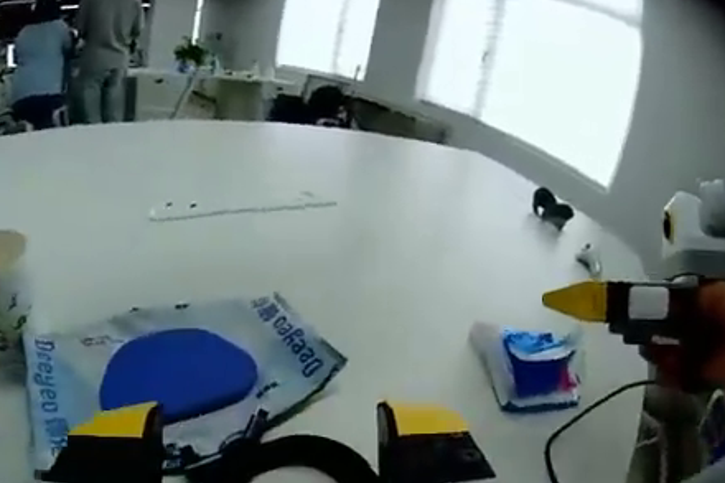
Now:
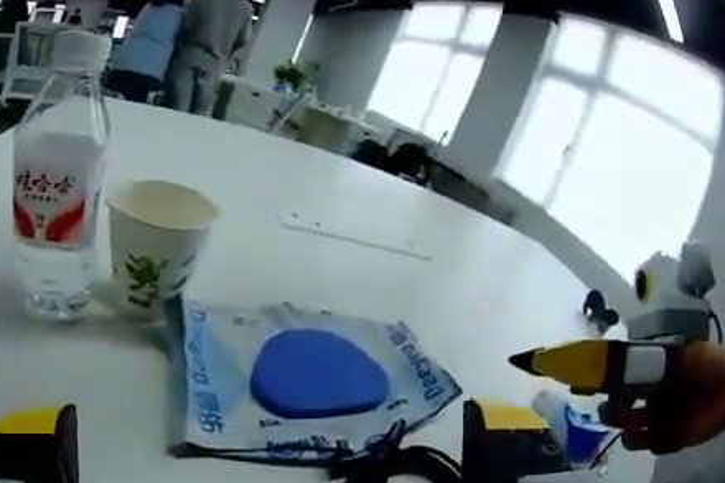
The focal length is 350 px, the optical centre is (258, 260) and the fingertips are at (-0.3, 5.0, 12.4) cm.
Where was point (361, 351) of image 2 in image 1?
[222, 340]
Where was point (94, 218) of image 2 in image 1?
out of view
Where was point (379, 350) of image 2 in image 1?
[246, 332]
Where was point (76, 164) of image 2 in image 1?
out of view
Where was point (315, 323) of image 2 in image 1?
[170, 321]
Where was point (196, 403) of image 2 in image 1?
[46, 431]
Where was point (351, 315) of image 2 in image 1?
[214, 301]
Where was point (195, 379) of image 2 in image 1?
[44, 409]
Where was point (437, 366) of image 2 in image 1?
[314, 336]
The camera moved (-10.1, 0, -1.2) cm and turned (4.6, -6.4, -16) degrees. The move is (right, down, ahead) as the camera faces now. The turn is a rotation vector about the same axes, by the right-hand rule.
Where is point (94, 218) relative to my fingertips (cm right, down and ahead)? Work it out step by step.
Match in image 1: out of view, so can't triangulate
Estimated depth ~ 18.6 cm
Right of the camera ~ -9.5 cm
Down from the camera ~ -2.4 cm
From the fingertips = (right, down, depth) - fingertips = (-9.5, -2.4, 18.6) - (-0.3, 5.0, 12.4) = (-9.2, -7.4, 6.2) cm
Would the fingertips close on that exact spot? no
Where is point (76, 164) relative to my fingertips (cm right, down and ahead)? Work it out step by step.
Match in image 1: out of view, so can't triangulate
Estimated depth ~ 15.8 cm
Right of the camera ~ -9.4 cm
Down from the camera ~ -5.0 cm
From the fingertips = (right, down, depth) - fingertips = (-9.4, -5.0, 15.8) - (-0.3, 5.0, 12.4) = (-9.1, -10.0, 3.4) cm
Would the fingertips close on that exact spot? no
